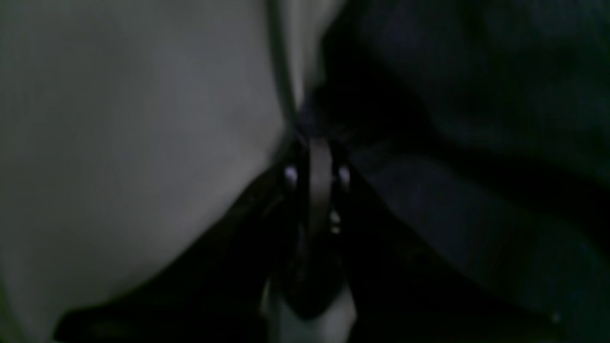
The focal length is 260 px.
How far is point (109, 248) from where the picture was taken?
0.341 ft

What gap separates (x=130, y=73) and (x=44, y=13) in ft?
0.126

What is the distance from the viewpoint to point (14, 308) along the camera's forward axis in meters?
0.102

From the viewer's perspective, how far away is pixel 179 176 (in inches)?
4.06

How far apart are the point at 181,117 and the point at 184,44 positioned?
0.092 feet

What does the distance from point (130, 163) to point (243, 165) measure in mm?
44

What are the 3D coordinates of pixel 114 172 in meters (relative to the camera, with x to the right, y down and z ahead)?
(-0.077, -0.001, 0.101)

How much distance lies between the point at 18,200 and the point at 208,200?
72mm

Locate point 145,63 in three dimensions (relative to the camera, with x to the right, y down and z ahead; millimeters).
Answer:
(-63, -43, 99)

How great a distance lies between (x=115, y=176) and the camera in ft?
0.333

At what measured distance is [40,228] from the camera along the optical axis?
10.0 centimetres

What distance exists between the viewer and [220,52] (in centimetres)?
10.1

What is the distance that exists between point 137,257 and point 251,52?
0.095m

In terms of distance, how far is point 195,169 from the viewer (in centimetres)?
10.4

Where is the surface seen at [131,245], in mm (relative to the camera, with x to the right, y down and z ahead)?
(-72, 29, 104)

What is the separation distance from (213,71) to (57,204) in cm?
8.1

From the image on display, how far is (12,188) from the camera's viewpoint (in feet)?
0.317

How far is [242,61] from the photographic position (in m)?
0.102
